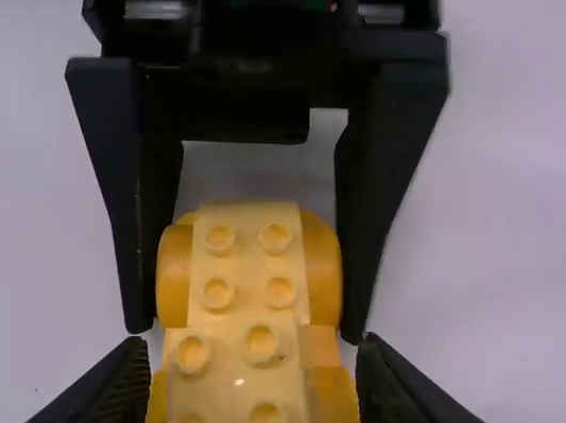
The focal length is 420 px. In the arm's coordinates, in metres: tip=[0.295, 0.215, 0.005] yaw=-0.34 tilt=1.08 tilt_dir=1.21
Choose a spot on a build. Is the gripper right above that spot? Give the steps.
Build: at (242, 392)
Where the gripper would land: (251, 360)
Gap right in the image ≈ -0.002 m
Gap up in the image ≈ -0.006 m
Image right, in the arm's axes = (cos(yaw), sin(yaw)) = (cos(-0.34), sin(-0.34)) = (0.943, -0.333)
Image up, in the arm's axes = (-sin(yaw), cos(yaw)) = (0.333, 0.943)
Move = gap right × image right + gap up × image up = -0.002 × (0.943, -0.333) + (-0.006) × (0.333, 0.943) = (-0.004, -0.005) m
Target = tip + move = (0.295, 0.215) + (-0.004, -0.005) = (0.291, 0.210) m
Length of the move = √((-0.004)² + (-0.005)²) = 0.006 m
Lined up (within 0.02 m)? 0.006 < 0.02, so yes
